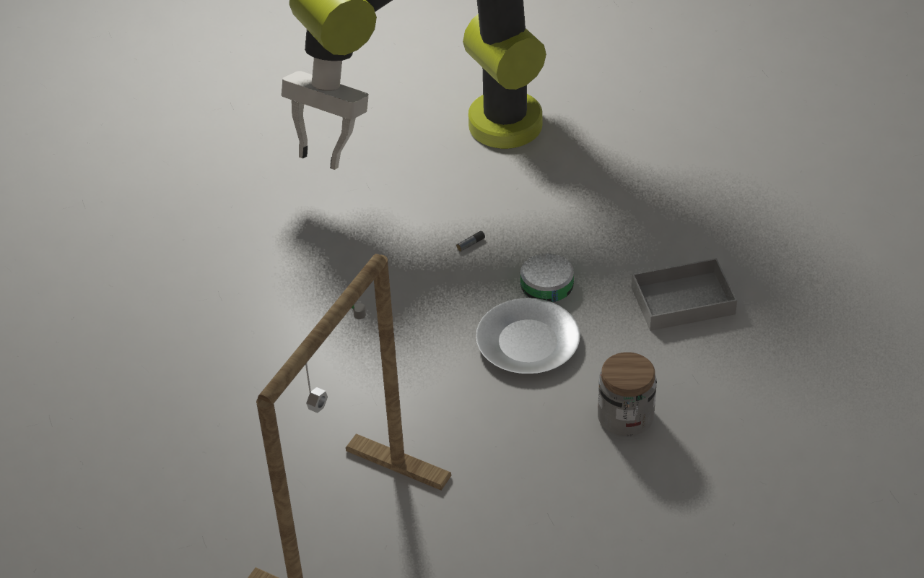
Give me the range from the camera to the can located at (547,277). [centimeters] Digits only.
263

Of the nut located at (317,399) and the plate located at (528,335), which has the smaller depth?
nut

What's the camera depth reading for the tray located at (683,294) in centimeters? Digits only.
264

